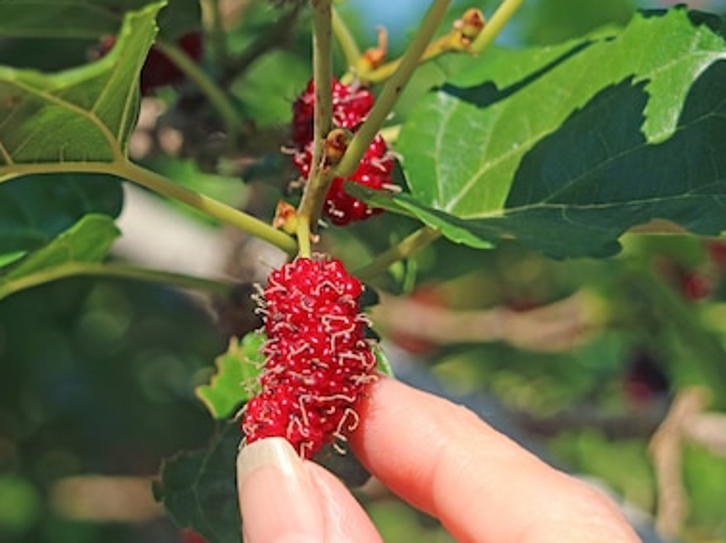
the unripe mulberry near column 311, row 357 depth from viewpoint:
25.7 cm
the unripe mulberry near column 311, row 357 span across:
1.4 cm
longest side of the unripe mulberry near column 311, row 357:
2.5 cm
